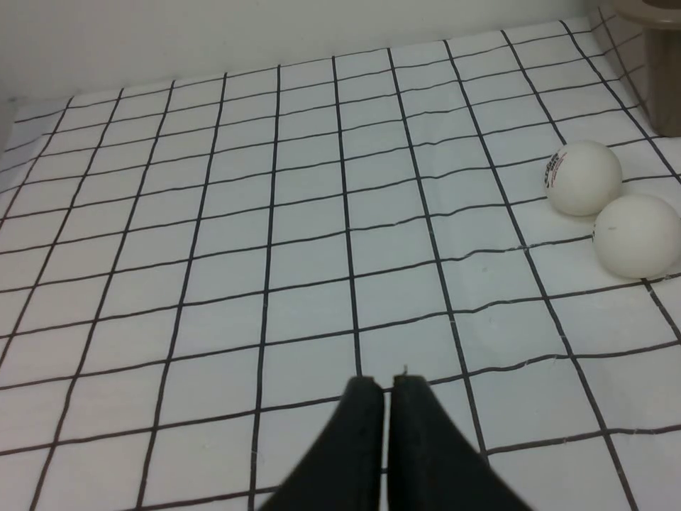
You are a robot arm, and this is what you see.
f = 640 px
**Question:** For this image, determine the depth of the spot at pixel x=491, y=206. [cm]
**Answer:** 38.2

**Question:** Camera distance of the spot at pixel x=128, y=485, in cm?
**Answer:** 28.6

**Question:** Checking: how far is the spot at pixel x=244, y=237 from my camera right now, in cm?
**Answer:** 40.3

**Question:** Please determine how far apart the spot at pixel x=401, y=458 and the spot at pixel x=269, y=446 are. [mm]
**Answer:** 209

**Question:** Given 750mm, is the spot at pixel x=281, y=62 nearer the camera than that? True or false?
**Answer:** True

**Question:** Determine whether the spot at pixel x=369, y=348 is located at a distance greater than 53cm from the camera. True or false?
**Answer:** False

